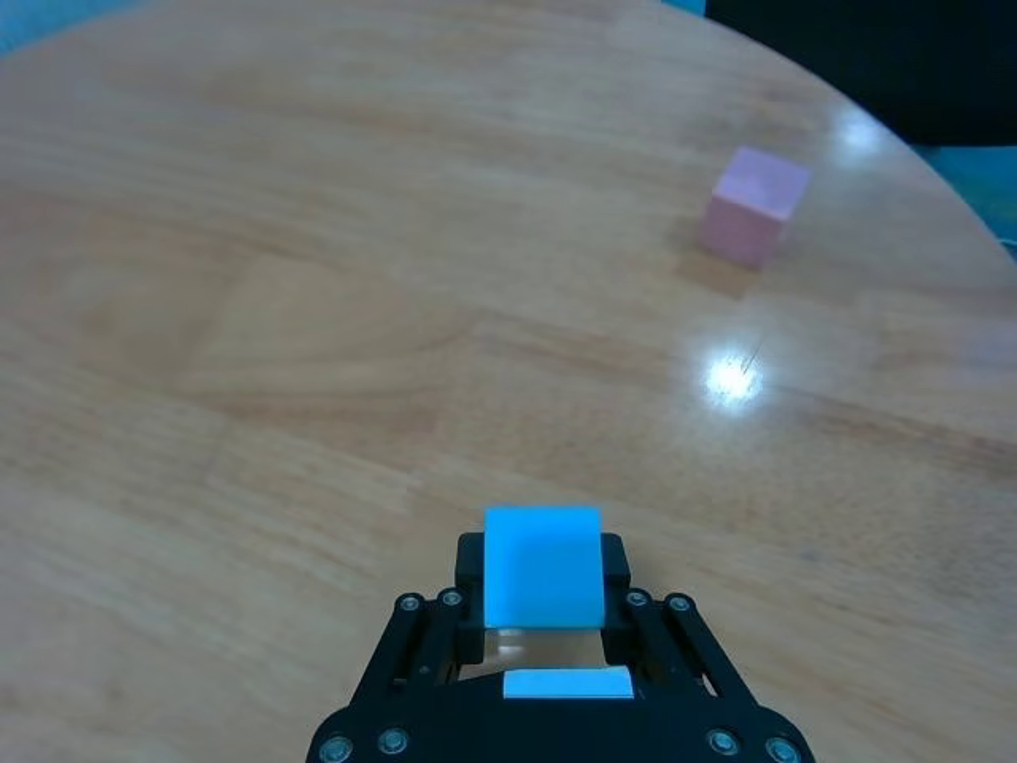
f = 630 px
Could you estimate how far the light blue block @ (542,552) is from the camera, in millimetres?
149 mm.
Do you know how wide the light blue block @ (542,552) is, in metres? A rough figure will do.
0.03 m.
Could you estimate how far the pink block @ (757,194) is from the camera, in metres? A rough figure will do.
0.24 m.
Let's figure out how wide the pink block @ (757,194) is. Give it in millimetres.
29 mm.
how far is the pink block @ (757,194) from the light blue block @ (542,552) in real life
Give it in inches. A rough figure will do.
7 in.
